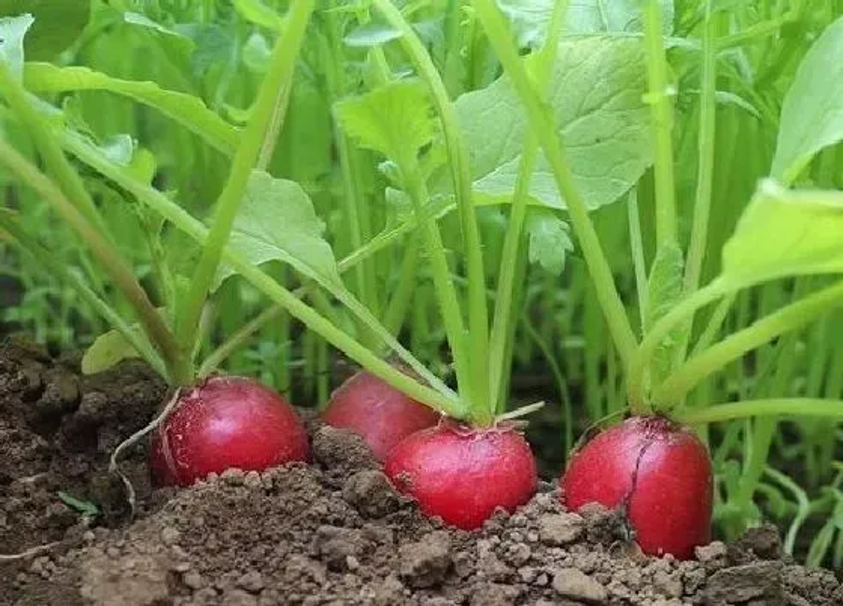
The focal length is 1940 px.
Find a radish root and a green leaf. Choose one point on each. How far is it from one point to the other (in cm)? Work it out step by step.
Radish root: at (133, 442), depth: about 42.9 cm
Green leaf: at (139, 93), depth: about 40.8 cm
Difference across the image: about 7.5 cm
Depth difference = 42.9 - 40.8 = 2.1 cm
Total distance = sqrt(difference across the image^2 + depth difference^2) = sqrt(7.5^2 + 2.1^2) = 7.8 cm
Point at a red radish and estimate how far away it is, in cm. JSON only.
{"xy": [226, 432], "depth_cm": 41.0}
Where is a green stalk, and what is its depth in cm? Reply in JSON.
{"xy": [282, 293], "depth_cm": 39.3}
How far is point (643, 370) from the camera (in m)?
0.394
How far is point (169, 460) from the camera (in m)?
0.413
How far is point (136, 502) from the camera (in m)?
0.409
